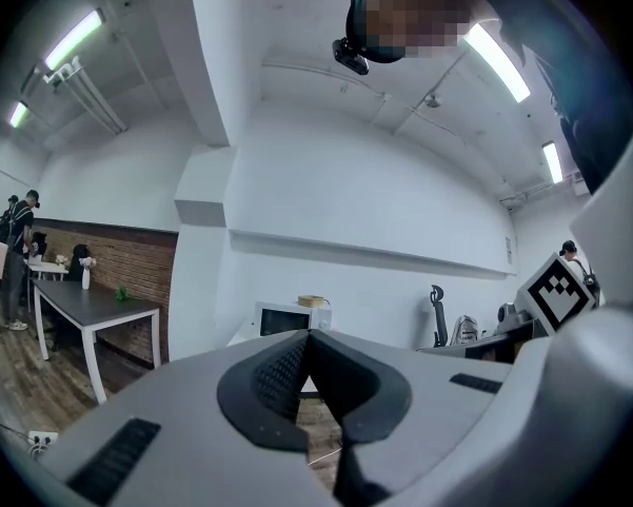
**Question:** If you measured from the camera, how much farther would the spot at pixel 392,131 be than the spot at pixel 165,248?
**Answer:** 58 centimetres.

**Question:** Work out how far the spot at pixel 222,227 is from the camera's viewpoint.
**Answer:** The depth is 110 centimetres.

**Question:** How far is the spot at pixel 335,246 to the spot at pixel 165,248?
**Answer:** Just about 159 centimetres.

**Question:** Camera distance of the spot at pixel 257,334?
**Answer:** Close to 81 centimetres.

**Question:** Measure the straight-line distance from the spot at pixel 252,170 to the spot at pixel 257,334.
**Answer:** Best guess: 129 centimetres.

**Question:** Could you estimate how far the spot at pixel 252,170 is from the camera?
**Answer:** Somewhere near 123 centimetres.

**Question:** From this vantage point, how far off is the spot at pixel 282,202?
**Answer:** 125 centimetres or so.

**Question:** Report the depth value at the spot at pixel 335,246.
**Answer:** I'd say 141 centimetres.

